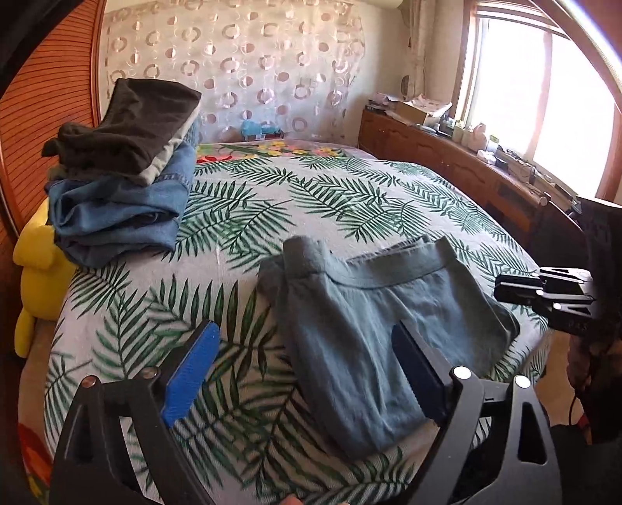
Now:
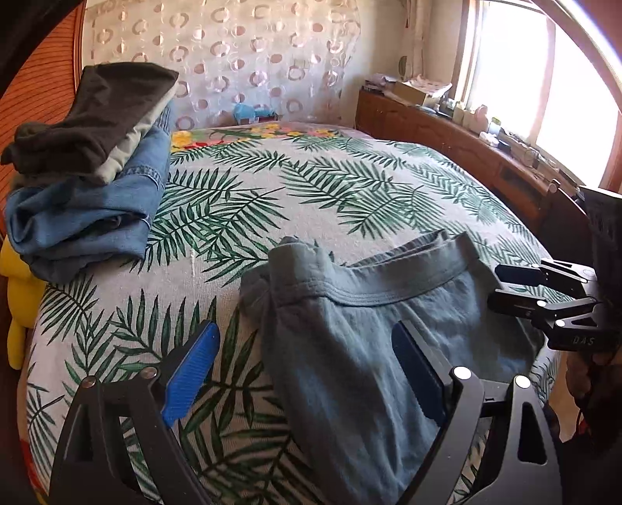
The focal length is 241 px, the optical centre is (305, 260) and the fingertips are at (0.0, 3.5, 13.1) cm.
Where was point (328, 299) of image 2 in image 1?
[326, 276]
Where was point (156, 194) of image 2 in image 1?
[186, 198]
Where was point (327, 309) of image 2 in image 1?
[326, 282]
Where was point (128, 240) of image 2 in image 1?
[162, 234]
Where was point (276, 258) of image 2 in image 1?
[289, 246]
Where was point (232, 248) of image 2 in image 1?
[250, 245]
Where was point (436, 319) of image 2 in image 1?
[414, 302]
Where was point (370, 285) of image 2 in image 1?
[360, 273]
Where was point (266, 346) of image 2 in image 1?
[279, 315]
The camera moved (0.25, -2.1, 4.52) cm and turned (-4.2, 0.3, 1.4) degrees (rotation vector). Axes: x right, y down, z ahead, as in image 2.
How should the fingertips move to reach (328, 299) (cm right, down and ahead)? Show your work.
Match in image 1: (326, 276)
Lens distortion: small
With the camera's turn undone = (326, 276) rotated by (4.2, -0.3, -1.4) degrees = (325, 258)
Shift in y = 258 - 299 = -41 px
Pixels from centre = 258 - 260 = -2 px
Depth = (focal length * move down - pixels from centre * move ahead) / shift = (241 * (-2.1) - (-2) * 4.52) / (-41) = (-506.1 - (-9.04)) / (-41) = -497.06 / (-41) = 12.1 cm
Right of the camera = (x - centre x) * depth / focal length = (328 - 305) * 12.1 / 241 = 1.2 cm
Down from the camera = (y - centre y) * depth / focal length = (299 - 260) * 12.1 / 241 = 2.0 cm
Offset = (right, down, depth) - fingertips = (1.2, 2.0, 12.1) - (0.0, 3.5, 13.1) = (1.2, -1.5, -1.0) cm
Between the fingers? maybe
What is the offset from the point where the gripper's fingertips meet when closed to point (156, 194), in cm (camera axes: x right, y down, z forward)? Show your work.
Match in image 1: (186, 198)
Lens distortion: too large to triangulate
Depth ≈ 18.3 cm
Right of the camera ≈ -13.6 cm
Down from the camera ≈ -6.1 cm
Offset = (right, down, depth) - fingertips = (-13.6, -6.1, 18.3) - (0.0, 3.5, 13.1) = (-13.6, -9.6, 5.2) cm
Between the fingers? no
